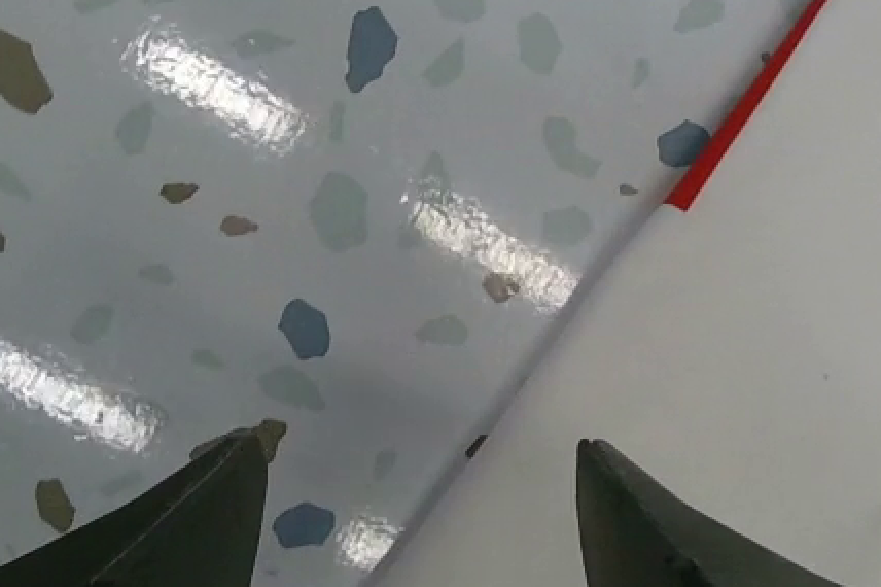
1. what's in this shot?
Two dark gripper jaws hang over a glossy grey terrazzo-patterned surface with shiny light reflections, next to a plain off-white area and a red strip along the edge.
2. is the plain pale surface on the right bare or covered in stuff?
It's mostly bare, with only a tiny speck or so on it.
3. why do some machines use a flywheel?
A flywheel stores rotational energy and smooths out changes in speed.
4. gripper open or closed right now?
Open, jaws apart.
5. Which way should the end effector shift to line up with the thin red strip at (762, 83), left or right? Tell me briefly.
It's right for the thin red strip at (762, 83).
